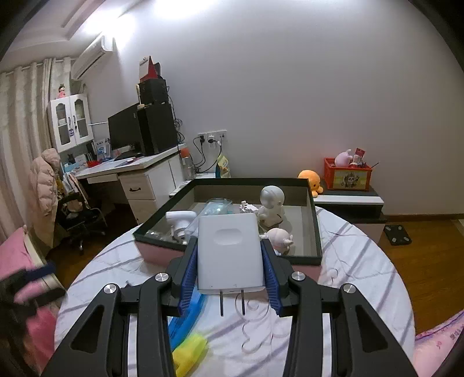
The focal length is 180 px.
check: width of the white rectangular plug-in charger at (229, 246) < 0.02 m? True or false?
False.
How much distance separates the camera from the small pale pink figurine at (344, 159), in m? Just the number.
0.963
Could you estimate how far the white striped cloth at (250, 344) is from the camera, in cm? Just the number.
14.0
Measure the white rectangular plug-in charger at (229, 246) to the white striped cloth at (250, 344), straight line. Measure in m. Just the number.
0.132
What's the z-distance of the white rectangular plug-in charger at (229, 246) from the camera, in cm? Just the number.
10.1
